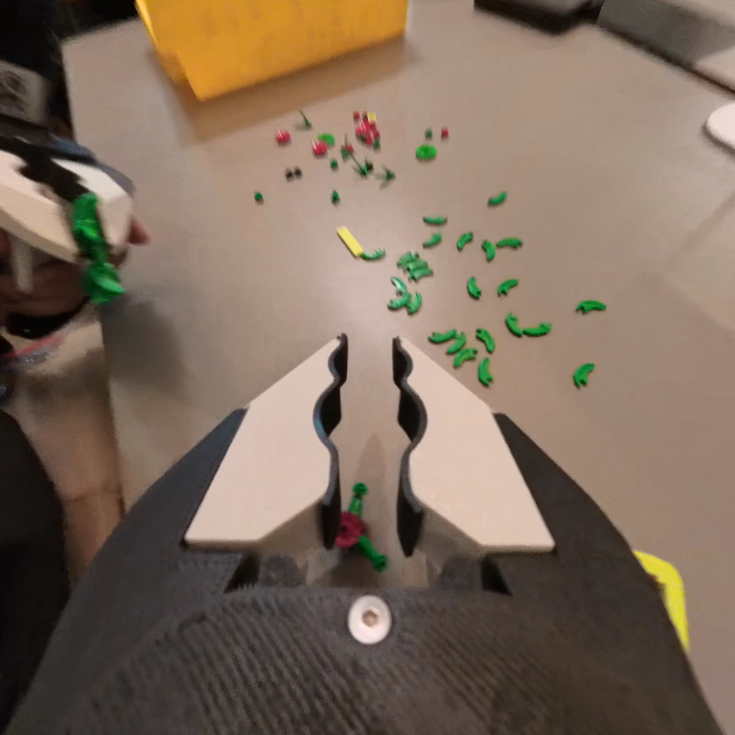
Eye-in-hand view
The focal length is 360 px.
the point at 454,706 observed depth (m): 0.04
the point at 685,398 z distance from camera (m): 0.20
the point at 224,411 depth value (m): 0.23
